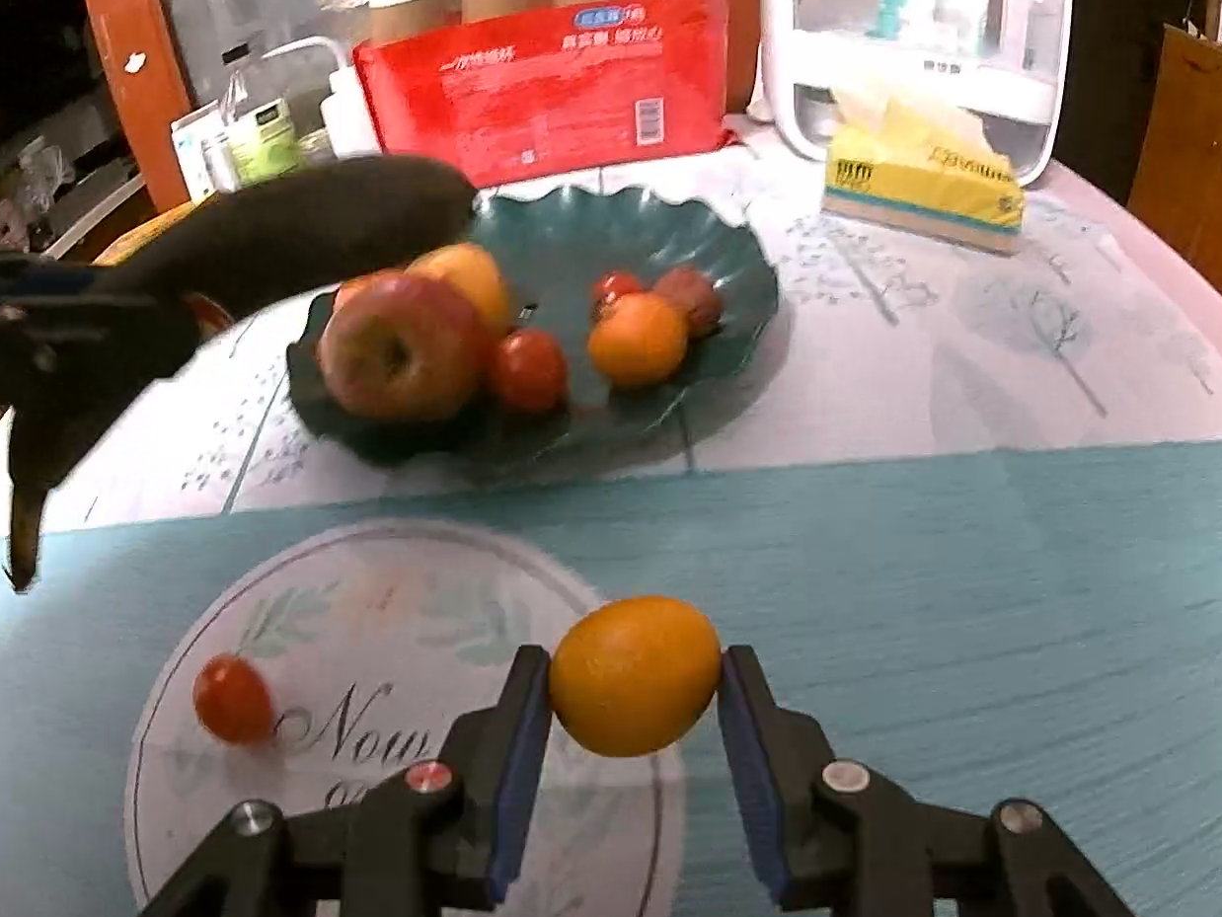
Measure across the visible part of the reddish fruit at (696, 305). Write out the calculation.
Physical span ≈ 3.2 cm
Opposite edges: (669, 270), (716, 329)
Span in the image = √((716 − 669)² + (329 − 270)²) = 75 px
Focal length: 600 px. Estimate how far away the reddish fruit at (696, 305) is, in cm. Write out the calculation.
Distance from the camera = focal length × physical span / span in the image = 600 × 3.2 / 75 = 25.6 cm
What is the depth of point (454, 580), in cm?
19.8
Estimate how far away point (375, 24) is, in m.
0.295
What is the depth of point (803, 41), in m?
0.333
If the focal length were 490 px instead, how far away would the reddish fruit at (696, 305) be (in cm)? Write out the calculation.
Distance from the camera = focal length × physical span / span in the image = 490 × 3.2 / 75 = 20.9 cm
